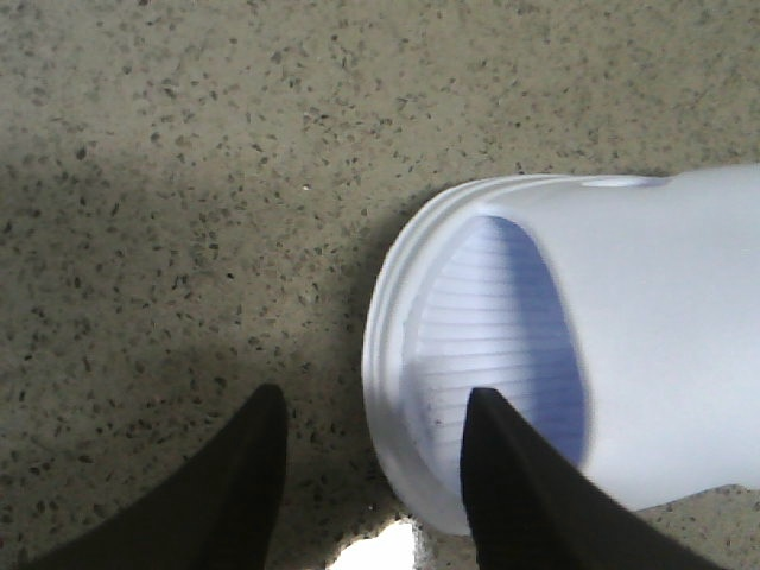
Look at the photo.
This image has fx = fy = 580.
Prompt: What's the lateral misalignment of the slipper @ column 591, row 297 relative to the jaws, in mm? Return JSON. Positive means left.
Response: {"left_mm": -53}

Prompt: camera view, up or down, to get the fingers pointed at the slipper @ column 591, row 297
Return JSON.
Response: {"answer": "up"}

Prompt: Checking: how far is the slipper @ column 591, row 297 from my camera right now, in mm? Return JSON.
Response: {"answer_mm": 145}

